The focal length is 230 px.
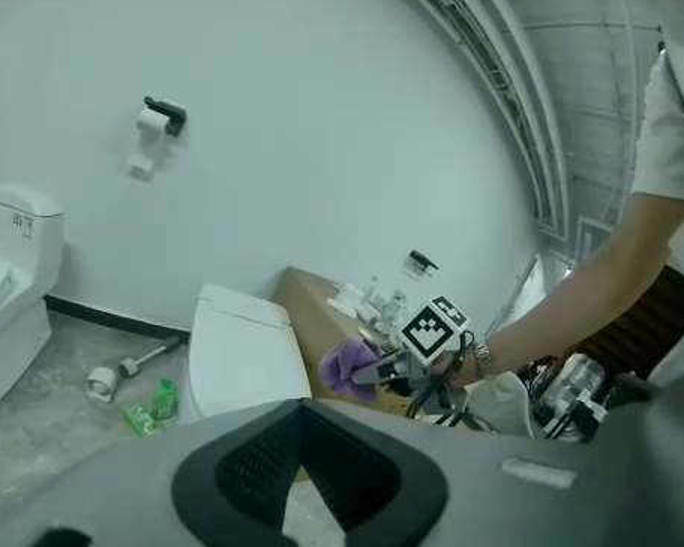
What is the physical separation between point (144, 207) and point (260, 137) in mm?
619

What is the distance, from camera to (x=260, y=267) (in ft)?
3.82

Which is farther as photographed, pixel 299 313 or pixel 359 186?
pixel 359 186

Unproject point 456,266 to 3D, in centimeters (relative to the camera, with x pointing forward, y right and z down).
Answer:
(213.9, 109.3, -8.0)

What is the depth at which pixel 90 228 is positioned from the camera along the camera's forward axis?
638 millimetres

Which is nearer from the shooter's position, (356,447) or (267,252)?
(356,447)

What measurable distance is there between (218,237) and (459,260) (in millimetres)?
2055

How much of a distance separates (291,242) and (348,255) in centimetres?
39.3

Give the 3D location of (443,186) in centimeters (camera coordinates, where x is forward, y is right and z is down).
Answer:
(164.6, 76.3, -64.3)

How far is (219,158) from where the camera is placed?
0.86 meters

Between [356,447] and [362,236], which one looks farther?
[362,236]

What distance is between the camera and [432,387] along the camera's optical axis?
30.6 cm

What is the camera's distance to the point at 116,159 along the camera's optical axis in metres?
0.62

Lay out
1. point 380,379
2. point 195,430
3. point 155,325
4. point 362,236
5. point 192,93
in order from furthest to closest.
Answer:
point 362,236 > point 155,325 > point 192,93 > point 380,379 > point 195,430

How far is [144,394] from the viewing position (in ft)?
2.15

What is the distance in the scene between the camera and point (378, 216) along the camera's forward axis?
1444 millimetres

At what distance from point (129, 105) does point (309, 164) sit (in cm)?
87.1

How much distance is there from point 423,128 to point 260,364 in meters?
1.64

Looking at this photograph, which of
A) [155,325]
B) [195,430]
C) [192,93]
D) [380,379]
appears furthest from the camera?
[155,325]

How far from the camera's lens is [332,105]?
1032 millimetres

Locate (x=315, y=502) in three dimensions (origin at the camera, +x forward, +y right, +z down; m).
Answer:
(0.691, -0.059, 0.963)

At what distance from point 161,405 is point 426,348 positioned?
921 mm

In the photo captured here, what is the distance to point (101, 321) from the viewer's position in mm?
765
